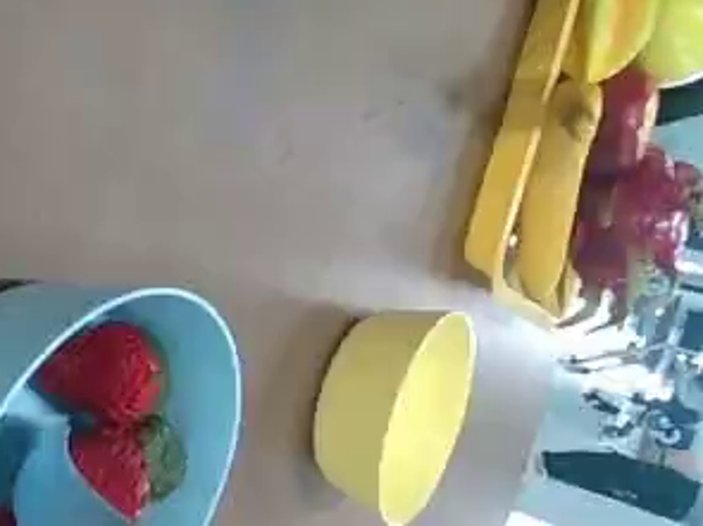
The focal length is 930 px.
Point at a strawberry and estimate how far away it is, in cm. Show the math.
Position in the image: (103, 374)
Endpoints: (91, 414), (120, 321)
Span in pixels = √((120 − 91)² + (414 − 321)²) = 97 px
True span ≈ 2.9 cm
Distance = focal length × true span / span in pixels = 930 × 2.9 / 97 = 27.8 cm
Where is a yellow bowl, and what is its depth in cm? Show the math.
Position in the image: (394, 398)
Endpoints: (355, 496), (429, 312)
Span in pixels = √((429 − 355)² + (496 − 312)²) = 198 px
True span ≈ 9.9 cm
Distance = focal length × true span / span in pixels = 930 × 9.9 / 198 = 46.5 cm
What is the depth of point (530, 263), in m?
0.671
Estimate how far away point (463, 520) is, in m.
0.790
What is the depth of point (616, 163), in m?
0.647
